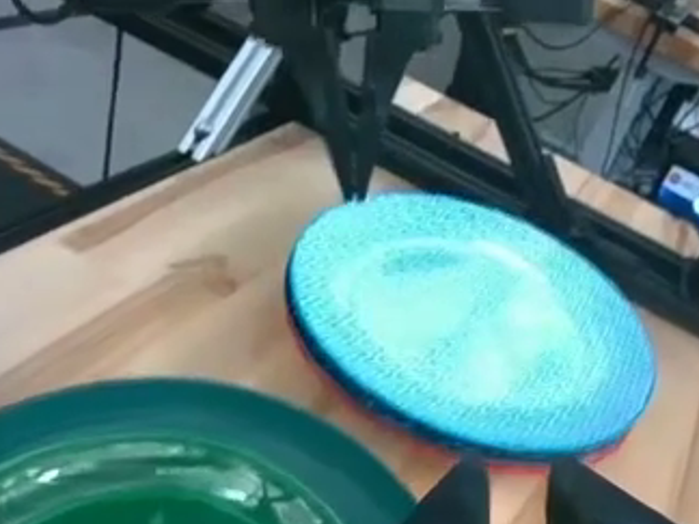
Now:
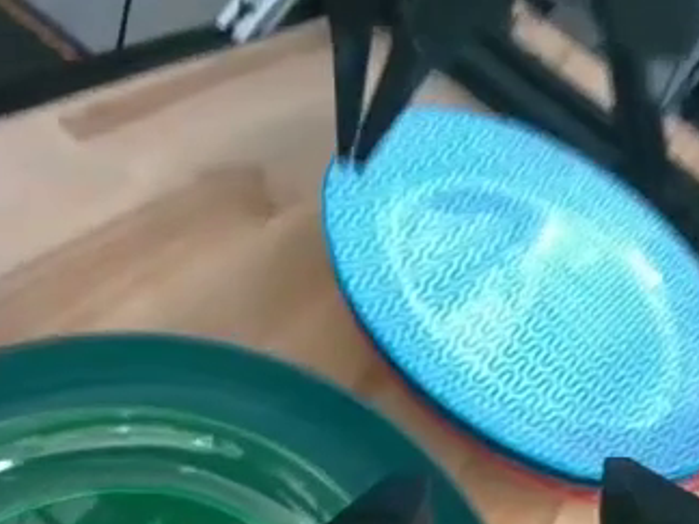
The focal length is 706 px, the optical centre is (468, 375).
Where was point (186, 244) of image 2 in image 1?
[166, 320]
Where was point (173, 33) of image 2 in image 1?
[145, 162]
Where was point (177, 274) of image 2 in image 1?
[161, 343]
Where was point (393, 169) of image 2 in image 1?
[323, 241]
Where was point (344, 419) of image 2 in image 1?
[292, 426]
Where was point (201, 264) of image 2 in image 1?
[179, 333]
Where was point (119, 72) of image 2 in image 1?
[106, 198]
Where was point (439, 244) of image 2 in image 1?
[366, 294]
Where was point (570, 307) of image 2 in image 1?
[482, 329]
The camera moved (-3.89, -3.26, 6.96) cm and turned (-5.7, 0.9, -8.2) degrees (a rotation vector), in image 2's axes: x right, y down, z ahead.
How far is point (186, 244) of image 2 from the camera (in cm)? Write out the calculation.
Match in image 1: (166, 320)
Lens distortion: small
Corrected for the turn = (166, 320) rotated by (5.7, -0.9, 8.2) degrees = (164, 204)
Parallax in y = 204 - 244 = -40 px
Pixels from centre = 204 - 375 = -171 px
Depth = (focal length · move down - pixels from centre · move ahead) / parallax = (706 · (-3.26) - (-171) · 6.96) / (-40) = (-2301.56 - (-1190.16)) / (-40) = -1111.4 / (-40) = 27.8 cm
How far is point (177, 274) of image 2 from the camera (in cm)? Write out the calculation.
Match in image 1: (161, 343)
Lens distortion: small
Corrected for the turn = (161, 343) rotated by (5.7, -0.9, 8.2) degrees = (157, 226)
Parallax in y = 226 - 274 = -48 px
Pixels from centre = 226 - 375 = -149 px
Depth = (focal length · move down - pixels from centre · move ahead) / parallax = (706 · (-3.26) - (-149) · 6.96) / (-48) = (-2301.56 - (-1037.04)) / (-48) = -1264.52 / (-48) = 26.3 cm
